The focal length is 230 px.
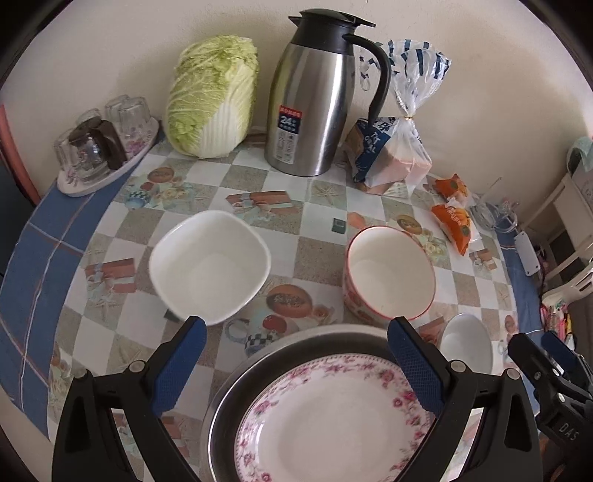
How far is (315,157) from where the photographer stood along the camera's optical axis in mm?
336

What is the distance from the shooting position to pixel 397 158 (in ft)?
0.928

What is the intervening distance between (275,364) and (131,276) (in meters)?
0.211

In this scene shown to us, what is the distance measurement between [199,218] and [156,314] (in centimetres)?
12.2

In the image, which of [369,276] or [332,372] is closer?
[332,372]

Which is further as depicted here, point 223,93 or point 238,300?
point 223,93

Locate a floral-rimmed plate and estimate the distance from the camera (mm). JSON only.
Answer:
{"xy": [334, 419], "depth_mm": 172}

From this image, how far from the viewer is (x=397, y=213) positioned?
0.354 meters

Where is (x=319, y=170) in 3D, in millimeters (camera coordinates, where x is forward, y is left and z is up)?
(363, -40, 141)

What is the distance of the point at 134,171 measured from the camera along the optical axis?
1.032ft

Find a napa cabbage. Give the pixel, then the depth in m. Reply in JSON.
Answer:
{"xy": [211, 96], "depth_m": 0.232}

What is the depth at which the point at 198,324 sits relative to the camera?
0.319ft

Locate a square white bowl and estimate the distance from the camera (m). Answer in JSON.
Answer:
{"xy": [209, 265], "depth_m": 0.257}

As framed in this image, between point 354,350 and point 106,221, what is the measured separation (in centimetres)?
37.9

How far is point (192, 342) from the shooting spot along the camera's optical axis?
0.089m

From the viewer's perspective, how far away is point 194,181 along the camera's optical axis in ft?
1.058

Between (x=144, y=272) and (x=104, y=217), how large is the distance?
0.462 ft

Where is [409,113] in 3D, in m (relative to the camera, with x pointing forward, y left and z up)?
(0.253, -0.165, 0.204)

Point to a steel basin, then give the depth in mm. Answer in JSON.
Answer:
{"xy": [297, 341], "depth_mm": 175}

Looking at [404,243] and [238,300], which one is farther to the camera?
[404,243]

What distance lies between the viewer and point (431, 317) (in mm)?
270

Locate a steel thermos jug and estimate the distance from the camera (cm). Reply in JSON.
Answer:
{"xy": [319, 96], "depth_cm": 25.3}

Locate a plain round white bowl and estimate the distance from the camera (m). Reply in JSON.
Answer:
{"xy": [465, 345], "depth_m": 0.225}
